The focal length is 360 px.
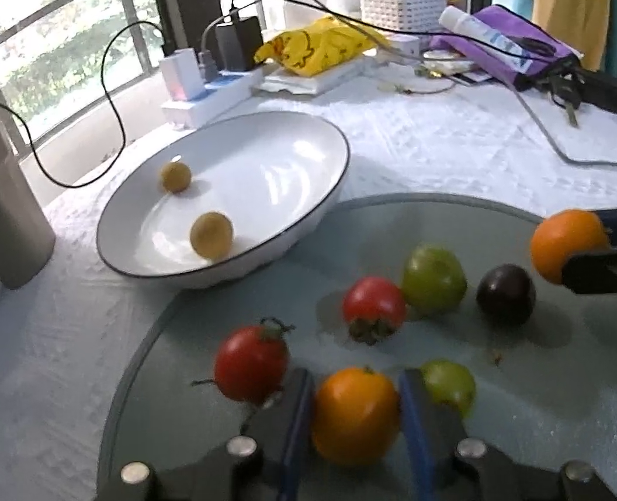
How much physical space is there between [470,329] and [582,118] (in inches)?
12.05

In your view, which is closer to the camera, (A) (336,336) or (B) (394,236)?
(A) (336,336)

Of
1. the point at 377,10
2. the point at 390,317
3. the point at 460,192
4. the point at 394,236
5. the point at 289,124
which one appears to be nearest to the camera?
the point at 390,317

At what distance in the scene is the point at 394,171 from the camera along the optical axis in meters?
0.247

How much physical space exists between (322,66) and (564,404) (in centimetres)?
37.0

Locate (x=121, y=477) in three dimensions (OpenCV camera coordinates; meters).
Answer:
(-0.045, 0.049, 0.061)

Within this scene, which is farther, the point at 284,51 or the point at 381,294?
the point at 284,51

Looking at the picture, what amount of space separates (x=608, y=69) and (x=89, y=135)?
2.093m

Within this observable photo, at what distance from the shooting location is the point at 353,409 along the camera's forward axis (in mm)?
105

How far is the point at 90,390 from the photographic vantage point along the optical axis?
163mm

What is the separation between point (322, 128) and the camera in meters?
0.248

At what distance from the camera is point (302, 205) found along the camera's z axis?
0.729 ft

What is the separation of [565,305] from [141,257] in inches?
9.86

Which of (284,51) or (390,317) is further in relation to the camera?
(284,51)

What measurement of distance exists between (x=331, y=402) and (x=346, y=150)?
0.151 m

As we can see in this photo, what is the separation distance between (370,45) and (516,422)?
42.2cm

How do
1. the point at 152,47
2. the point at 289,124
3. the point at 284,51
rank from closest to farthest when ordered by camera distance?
the point at 289,124 → the point at 284,51 → the point at 152,47

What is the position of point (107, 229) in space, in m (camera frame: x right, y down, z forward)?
(-0.138, -0.018, 0.218)

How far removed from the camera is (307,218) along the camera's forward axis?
6.88 inches

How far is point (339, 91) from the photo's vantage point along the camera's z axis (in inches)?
14.21

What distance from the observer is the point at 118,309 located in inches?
7.91

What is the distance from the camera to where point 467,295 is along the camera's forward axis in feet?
0.540

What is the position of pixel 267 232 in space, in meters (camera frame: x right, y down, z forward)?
(-0.024, -0.011, 0.213)
